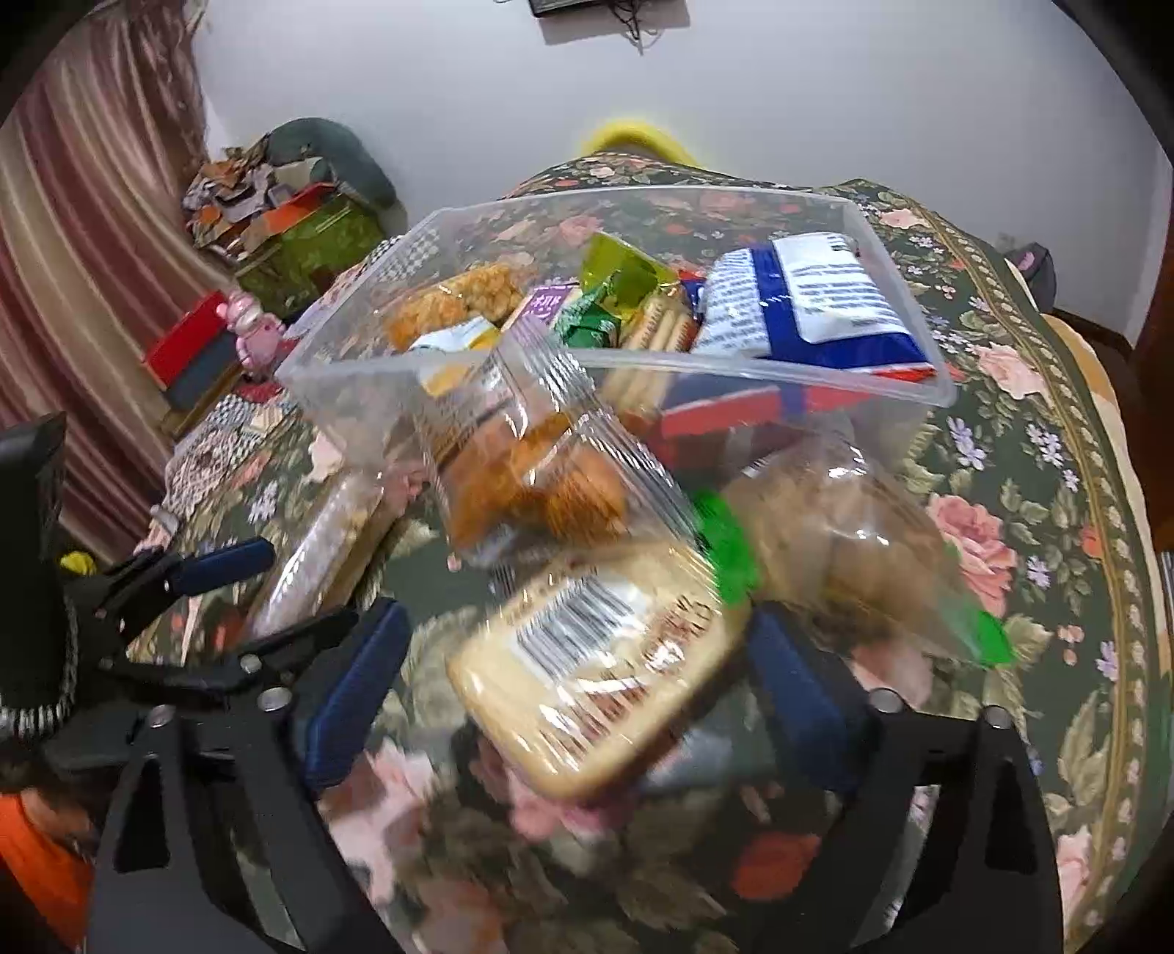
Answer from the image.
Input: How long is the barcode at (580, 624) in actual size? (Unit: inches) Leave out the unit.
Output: 1.3
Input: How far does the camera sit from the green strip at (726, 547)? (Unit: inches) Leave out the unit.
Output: 4.4
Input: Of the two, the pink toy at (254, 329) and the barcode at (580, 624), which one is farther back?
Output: pink toy
